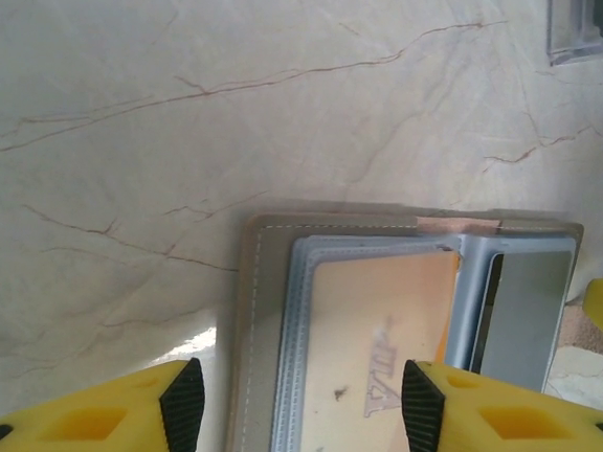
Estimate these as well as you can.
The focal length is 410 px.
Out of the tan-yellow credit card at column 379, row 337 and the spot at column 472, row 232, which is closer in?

the tan-yellow credit card at column 379, row 337

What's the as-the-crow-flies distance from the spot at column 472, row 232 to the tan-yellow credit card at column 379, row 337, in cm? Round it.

5cm

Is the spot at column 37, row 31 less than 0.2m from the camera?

yes

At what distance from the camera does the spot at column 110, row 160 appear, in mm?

90mm

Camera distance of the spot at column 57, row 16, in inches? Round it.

3in

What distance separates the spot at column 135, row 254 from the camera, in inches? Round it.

4in

